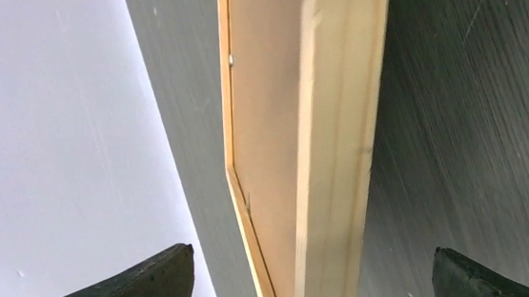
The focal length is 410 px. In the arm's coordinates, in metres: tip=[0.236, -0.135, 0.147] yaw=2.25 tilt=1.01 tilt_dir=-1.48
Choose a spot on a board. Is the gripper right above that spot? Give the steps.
Board: at (313, 194)
Spot straight below the gripper: (511, 181)
Offset right in the image: about 0.011 m (measured parallel to the ground, though from here the point appears left of the landing spot)
Offset up in the image: about 0.027 m (measured parallel to the ground, though from here the point appears below the landing spot)
Image right, in the arm's axes = (cos(yaw), sin(yaw)) = (cos(2.25), sin(2.25)) = (-0.628, 0.778)
Image up, in the arm's axes = (-sin(yaw), cos(yaw)) = (-0.778, -0.628)
Move = offset right * image right + offset up * image up = 0.011 * (-0.628, 0.778) + 0.027 * (-0.778, -0.628) = (-0.028, -0.008) m
Target = tip + move = (0.236, -0.135) + (-0.028, -0.008) = (0.208, -0.143) m
Distance to move = sqrt((-0.028)^2 + (-0.008)^2) = 0.029 m
Lined up (within 0.02 m)? 0.029 >= 0.02, so no
